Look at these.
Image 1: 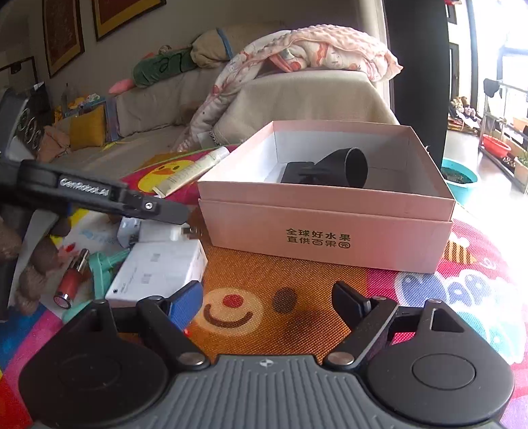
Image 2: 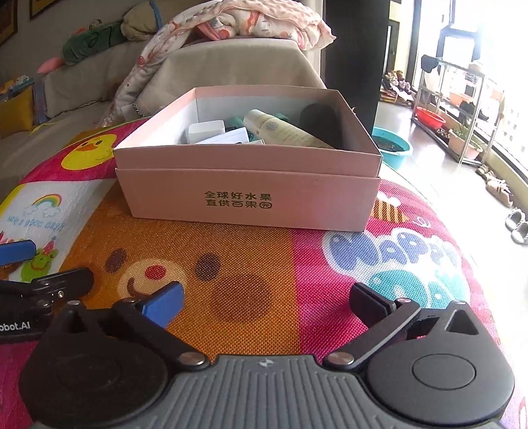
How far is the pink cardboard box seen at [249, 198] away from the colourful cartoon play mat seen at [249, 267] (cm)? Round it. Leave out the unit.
5

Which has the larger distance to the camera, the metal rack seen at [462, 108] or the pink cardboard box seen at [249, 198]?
metal rack

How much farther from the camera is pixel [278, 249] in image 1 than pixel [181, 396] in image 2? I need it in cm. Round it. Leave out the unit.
16

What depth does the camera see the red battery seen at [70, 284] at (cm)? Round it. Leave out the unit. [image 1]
17

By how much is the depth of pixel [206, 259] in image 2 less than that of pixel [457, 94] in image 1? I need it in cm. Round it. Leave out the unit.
219

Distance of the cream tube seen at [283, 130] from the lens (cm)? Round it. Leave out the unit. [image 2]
25

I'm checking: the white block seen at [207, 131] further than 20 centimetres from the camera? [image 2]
Yes.

